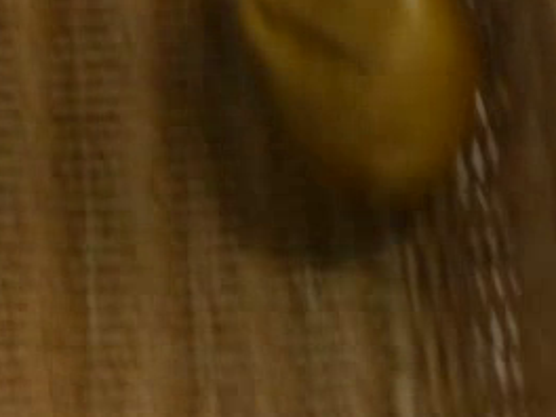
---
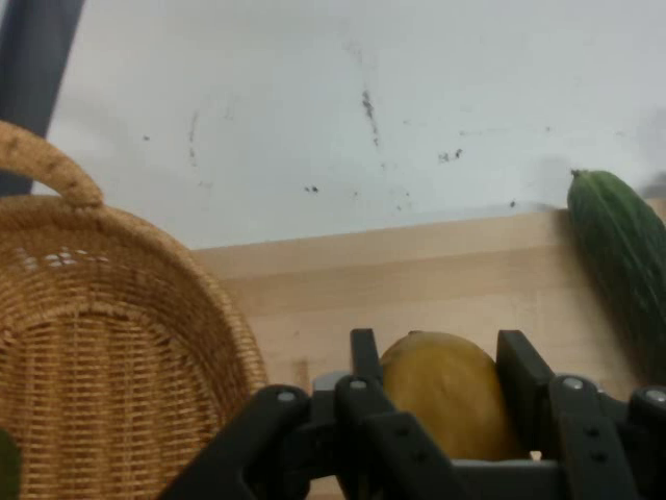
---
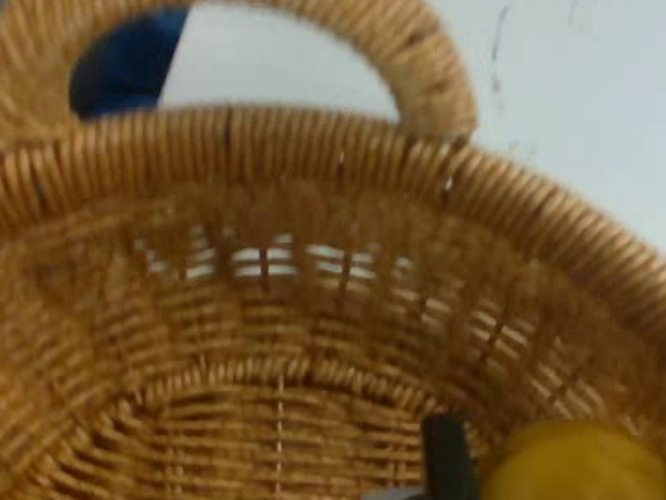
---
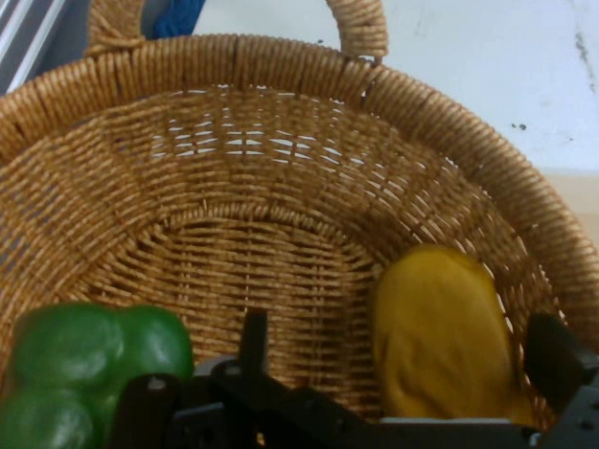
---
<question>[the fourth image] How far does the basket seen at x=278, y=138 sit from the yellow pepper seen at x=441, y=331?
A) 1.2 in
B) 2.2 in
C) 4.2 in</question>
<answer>C</answer>
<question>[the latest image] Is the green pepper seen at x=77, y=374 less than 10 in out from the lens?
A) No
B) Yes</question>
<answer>B</answer>
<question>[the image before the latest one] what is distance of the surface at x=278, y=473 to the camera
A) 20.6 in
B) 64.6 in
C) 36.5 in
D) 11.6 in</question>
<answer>D</answer>
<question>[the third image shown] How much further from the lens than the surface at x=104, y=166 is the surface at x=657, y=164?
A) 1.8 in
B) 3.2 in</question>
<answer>B</answer>
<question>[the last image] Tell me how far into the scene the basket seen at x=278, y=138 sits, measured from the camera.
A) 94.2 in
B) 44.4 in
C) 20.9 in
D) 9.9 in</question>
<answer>D</answer>
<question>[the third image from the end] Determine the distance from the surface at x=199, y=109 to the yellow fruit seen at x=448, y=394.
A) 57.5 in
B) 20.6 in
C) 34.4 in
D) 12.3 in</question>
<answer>D</answer>
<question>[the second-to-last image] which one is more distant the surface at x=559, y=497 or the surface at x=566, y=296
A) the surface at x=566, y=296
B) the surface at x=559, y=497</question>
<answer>A</answer>
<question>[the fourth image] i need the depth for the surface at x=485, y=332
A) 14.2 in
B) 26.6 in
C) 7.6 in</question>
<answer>C</answer>
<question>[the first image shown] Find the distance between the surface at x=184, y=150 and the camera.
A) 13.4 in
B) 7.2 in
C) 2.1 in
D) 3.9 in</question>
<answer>A</answer>
